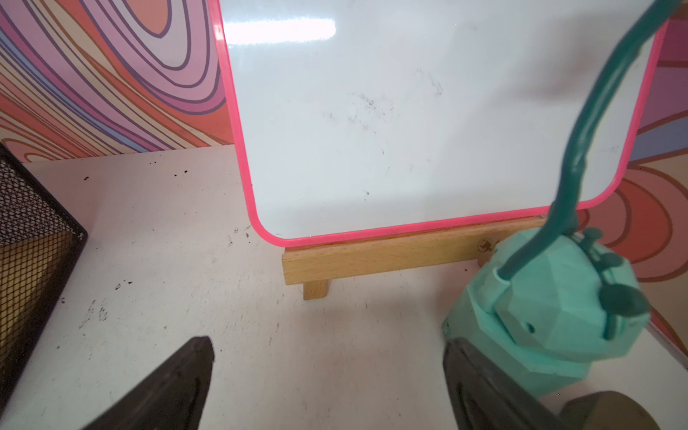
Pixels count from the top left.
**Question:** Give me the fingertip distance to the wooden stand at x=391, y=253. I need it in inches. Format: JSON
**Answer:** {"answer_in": 3.5}

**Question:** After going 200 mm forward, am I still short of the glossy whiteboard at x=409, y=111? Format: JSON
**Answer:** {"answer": false}

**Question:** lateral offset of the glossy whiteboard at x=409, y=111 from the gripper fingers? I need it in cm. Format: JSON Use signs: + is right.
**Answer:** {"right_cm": 5.0}

